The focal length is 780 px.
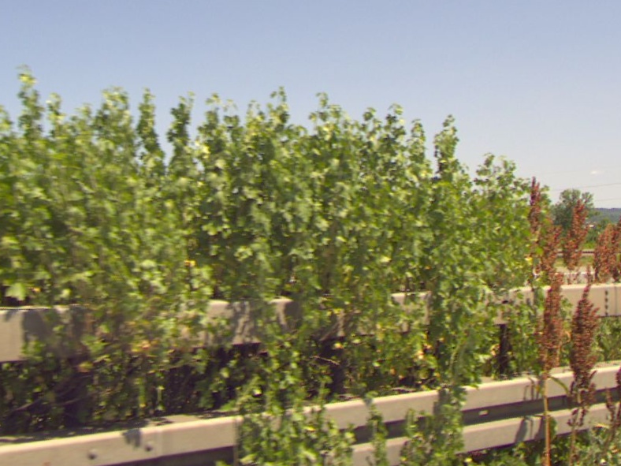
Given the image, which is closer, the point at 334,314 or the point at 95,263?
the point at 95,263

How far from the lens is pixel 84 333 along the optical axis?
2.82 m

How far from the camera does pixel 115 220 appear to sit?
8.69ft

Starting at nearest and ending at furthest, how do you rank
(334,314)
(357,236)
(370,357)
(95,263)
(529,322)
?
(95,263) → (357,236) → (334,314) → (370,357) → (529,322)

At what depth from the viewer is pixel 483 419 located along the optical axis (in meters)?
3.94

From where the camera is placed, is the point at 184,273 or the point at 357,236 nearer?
the point at 184,273

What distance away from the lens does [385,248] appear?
3.72m

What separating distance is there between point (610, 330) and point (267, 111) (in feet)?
11.1

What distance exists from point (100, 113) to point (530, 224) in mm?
2533

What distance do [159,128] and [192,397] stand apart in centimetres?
112

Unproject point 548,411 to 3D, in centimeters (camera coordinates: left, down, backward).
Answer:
(-120, 88, -424)

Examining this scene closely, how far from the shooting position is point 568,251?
5430 millimetres

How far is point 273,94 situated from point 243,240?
622 millimetres

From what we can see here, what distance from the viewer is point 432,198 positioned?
394 cm

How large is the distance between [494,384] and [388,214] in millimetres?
1059

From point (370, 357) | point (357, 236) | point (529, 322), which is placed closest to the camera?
point (357, 236)

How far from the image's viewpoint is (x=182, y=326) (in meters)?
2.71

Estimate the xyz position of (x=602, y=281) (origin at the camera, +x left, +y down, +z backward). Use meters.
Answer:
(-1.76, 0.28, -5.09)

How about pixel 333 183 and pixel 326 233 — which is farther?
pixel 326 233

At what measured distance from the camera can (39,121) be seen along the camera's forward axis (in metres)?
3.21

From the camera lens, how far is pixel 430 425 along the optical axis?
134 inches

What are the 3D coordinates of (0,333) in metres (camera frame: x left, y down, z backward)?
(1.09, 0.34, -2.61)

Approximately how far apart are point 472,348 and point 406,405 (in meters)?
0.48
